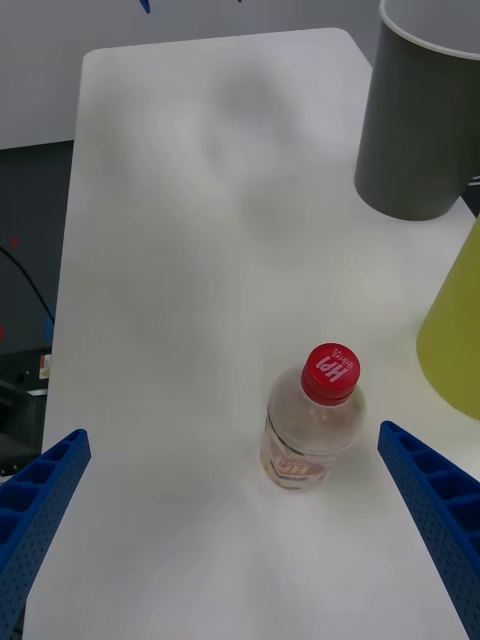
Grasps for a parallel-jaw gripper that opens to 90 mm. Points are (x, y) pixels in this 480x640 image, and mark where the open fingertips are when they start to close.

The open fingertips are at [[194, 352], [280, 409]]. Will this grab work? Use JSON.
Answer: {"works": false, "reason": "misses"}

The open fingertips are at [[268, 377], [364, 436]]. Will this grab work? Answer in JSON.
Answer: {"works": true}

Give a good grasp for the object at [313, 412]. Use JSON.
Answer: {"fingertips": [[264, 368], [378, 428]]}

